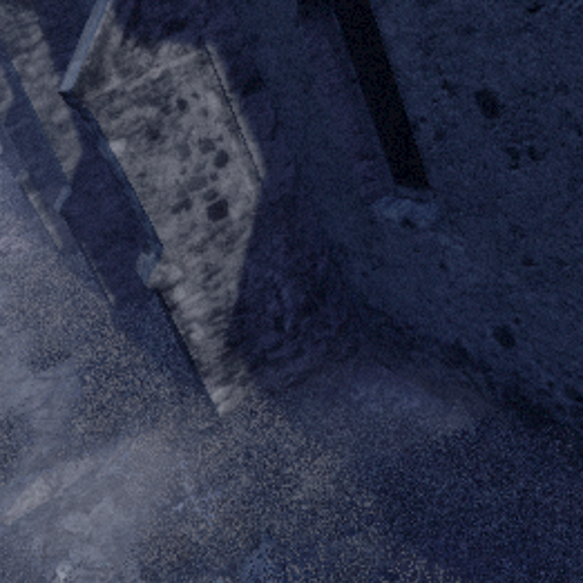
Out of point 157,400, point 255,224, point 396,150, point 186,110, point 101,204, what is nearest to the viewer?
point 396,150

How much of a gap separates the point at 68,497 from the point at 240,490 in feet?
7.67

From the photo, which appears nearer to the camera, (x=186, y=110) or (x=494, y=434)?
(x=494, y=434)

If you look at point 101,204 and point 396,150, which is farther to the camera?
point 101,204

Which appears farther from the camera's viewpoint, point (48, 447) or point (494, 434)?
point (48, 447)

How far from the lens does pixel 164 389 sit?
867cm

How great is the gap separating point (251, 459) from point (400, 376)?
1.86 meters

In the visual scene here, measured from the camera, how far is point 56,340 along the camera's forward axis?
11.0 meters

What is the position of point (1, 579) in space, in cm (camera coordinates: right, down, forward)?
(-275, 270, 661)

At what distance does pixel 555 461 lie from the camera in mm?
5771

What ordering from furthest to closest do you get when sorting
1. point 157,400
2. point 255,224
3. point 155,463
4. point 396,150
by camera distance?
1. point 157,400
2. point 155,463
3. point 255,224
4. point 396,150

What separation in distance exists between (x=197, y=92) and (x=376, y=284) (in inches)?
96.8

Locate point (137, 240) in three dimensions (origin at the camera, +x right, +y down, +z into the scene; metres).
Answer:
(-2.42, -0.81, 10.89)

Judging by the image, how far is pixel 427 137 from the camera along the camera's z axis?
4.93m

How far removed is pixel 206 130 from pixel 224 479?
324 centimetres

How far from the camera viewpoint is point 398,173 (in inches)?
232

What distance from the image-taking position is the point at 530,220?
4520mm

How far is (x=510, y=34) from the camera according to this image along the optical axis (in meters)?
3.83

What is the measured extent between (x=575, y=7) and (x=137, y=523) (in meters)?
5.79

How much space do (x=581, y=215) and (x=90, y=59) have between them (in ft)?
13.4

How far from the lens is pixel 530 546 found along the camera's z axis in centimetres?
535

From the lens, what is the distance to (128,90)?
6.13 m

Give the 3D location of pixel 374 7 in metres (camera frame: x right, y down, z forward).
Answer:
(0.52, -1.85, 4.64)
